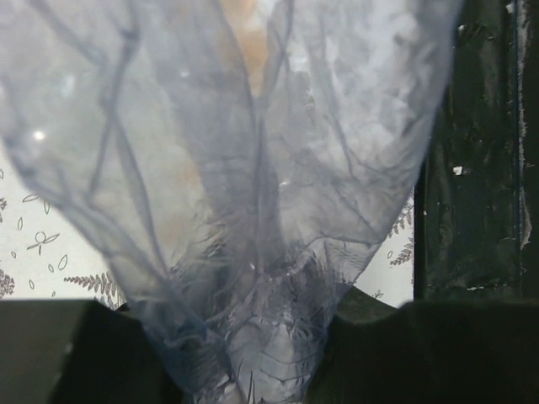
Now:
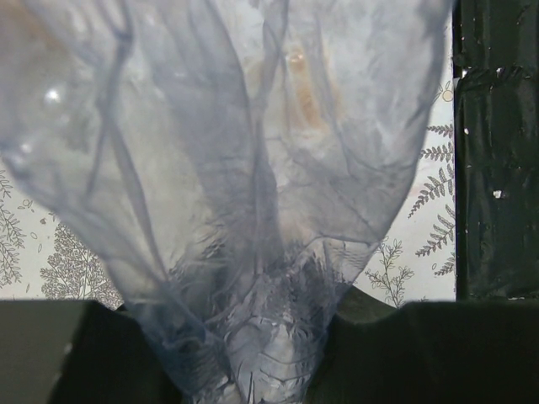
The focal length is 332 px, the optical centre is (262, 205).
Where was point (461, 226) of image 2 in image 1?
[419, 208]
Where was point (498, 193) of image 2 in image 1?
[459, 169]
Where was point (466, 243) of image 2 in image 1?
[425, 227]
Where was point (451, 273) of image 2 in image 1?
[409, 261]
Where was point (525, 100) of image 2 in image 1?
[487, 64]
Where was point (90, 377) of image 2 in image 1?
on the gripper
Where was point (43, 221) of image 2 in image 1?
out of view
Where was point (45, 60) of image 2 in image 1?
out of view
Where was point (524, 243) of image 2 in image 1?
[484, 226]
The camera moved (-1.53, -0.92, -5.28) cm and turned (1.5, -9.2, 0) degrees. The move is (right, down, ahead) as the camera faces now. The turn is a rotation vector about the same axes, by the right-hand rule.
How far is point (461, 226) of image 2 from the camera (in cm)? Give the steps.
Same point in image 1: (419, 208)
Lens distortion: small
Without the rotation = (419, 208) rotated by (-1.5, 9.2, 0) degrees = (490, 217)
Parallax in x = 490 - 461 = 29 px
Pixels from centre = 490 - 262 = 228 px
Depth = (focal length * move right - pixels from centre * move ahead) / parallax = (332 * (-1.53) - 228 * (-5.28)) / 29 = (-507.96 - (-1203.84)) / 29 = 695.88 / 29 = 24.0 cm
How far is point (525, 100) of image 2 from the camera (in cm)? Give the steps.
Same point in image 1: (487, 64)
Lens distortion: small
Without the rotation = (487, 64) rotated by (-1.5, 9.2, 0) degrees = (572, 56)
Parallax in x = 572 - 525 = 47 px
Pixels from centre = 572 - 262 = 310 px
Depth = (focal length * move right - pixels from centre * move ahead) / parallax = (332 * (-1.53) - 310 * (-5.28)) / 47 = (-507.96 - (-1636.8)) / 47 = 1128.84 / 47 = 24.0 cm
